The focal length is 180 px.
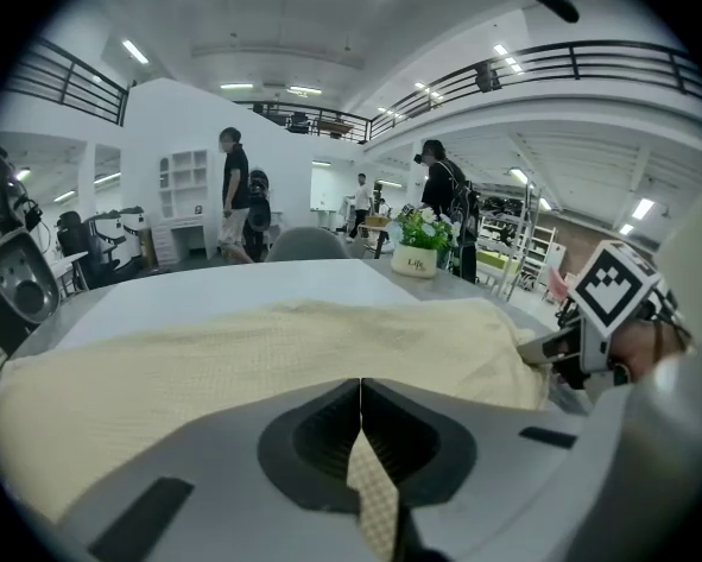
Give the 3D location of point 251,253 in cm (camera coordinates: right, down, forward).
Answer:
(-151.8, -42.5, 253.5)

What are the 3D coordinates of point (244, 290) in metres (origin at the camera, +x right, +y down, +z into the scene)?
(-0.210, 0.017, 0.323)

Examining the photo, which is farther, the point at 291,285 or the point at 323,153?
the point at 323,153

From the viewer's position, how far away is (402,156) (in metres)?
3.943

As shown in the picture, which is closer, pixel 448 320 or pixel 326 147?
pixel 448 320

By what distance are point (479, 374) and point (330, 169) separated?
646.5 cm

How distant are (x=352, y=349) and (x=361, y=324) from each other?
4.4 cm

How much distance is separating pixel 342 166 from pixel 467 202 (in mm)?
5511

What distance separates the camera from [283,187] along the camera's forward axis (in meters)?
3.137

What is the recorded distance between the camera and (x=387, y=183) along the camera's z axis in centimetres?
559.0

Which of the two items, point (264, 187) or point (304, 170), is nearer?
point (264, 187)

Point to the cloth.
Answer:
(372, 494)

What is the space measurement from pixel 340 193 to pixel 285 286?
6.211 metres

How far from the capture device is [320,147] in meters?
4.301

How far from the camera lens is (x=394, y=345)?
200mm

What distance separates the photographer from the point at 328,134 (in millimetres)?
4378

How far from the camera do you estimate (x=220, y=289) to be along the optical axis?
1.048ft

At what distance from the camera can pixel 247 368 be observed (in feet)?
0.511
